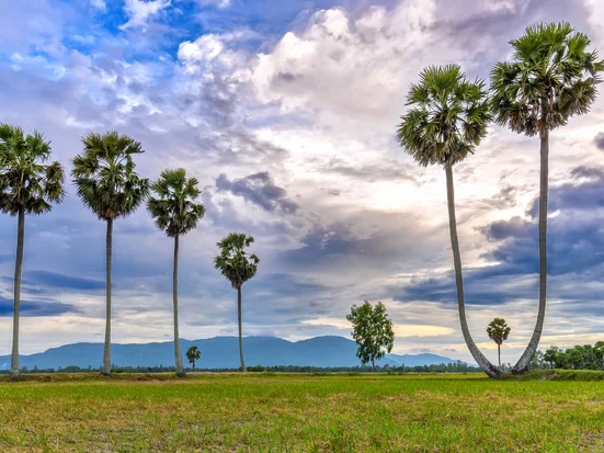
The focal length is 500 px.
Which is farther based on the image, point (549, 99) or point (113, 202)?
point (113, 202)

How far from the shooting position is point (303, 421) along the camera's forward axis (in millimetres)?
11369

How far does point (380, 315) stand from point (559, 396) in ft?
209

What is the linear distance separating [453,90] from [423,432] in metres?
31.0

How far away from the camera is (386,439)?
8689mm

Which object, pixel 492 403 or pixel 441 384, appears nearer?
pixel 492 403

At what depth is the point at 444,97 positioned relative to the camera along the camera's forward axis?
3589 centimetres

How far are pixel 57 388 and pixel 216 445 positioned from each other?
62.8 feet

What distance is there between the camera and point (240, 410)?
13630 millimetres

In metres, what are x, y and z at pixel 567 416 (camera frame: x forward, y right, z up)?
(11.68, 6.17, -4.41)

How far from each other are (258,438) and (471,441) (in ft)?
12.7

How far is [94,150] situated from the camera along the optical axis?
138ft

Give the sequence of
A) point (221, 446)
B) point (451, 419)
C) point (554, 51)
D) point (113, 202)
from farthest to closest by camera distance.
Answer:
point (113, 202), point (554, 51), point (451, 419), point (221, 446)

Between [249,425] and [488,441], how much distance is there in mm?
5015

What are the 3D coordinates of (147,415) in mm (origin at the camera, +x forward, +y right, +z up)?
(13175, -4115, -5019)

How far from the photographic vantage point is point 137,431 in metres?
10.6

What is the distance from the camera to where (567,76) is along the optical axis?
33203mm

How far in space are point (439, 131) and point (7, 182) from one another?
32352 mm

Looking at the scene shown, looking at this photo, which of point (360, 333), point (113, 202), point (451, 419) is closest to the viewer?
point (451, 419)

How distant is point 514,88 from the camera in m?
34.5

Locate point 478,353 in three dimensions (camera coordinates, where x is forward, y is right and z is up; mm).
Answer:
(33513, 11811, -8516)

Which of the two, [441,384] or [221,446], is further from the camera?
[441,384]

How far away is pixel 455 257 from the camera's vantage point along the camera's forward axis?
34587mm
